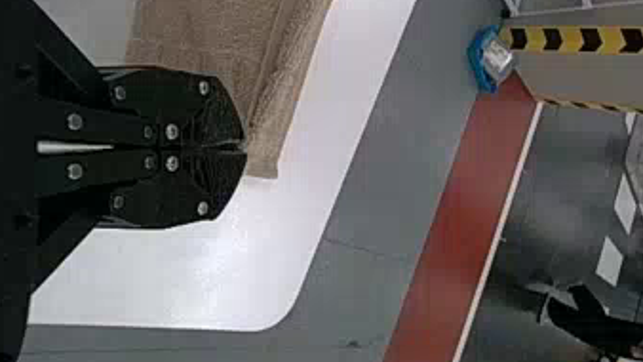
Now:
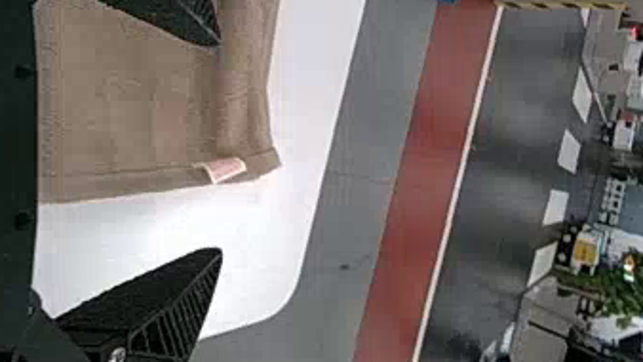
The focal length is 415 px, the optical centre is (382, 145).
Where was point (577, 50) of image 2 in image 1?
[620, 156]
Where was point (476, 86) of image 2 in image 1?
[510, 178]
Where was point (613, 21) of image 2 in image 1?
out of view
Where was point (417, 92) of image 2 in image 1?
[449, 174]
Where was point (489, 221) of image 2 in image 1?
[516, 325]
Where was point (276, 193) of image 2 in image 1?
[284, 209]
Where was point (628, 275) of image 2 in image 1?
out of view
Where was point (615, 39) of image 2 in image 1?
out of view
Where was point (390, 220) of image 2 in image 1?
[408, 302]
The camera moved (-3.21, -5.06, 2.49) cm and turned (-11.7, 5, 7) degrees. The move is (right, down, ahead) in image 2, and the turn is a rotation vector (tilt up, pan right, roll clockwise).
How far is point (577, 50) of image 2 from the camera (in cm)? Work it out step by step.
In image 1: (620, 156)
Lens distortion: small
Corrected for the turn = (620, 156) rotated by (11.7, -5, -7) degrees = (573, 45)
Shift in y = 45 - 50 = -5 px, too small to triangulate
Estimated depth ≈ 579.9 cm
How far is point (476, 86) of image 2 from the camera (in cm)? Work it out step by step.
In image 1: (510, 178)
Lens distortion: small
Corrected for the turn = (510, 178) rotated by (11.7, -5, -7) degrees = (470, 80)
Shift in x = 470 - 476 = -6 px, too small to triangulate
Estimated depth ≈ 293.2 cm
